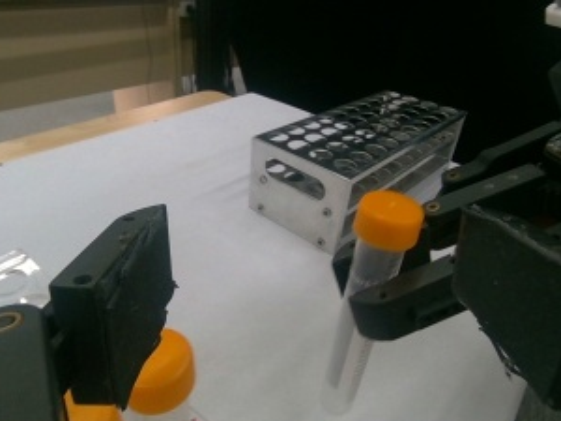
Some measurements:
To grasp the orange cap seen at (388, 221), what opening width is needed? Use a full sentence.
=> To grasp the orange cap seen at (388, 221), the gripper must open about 2.1 cm.
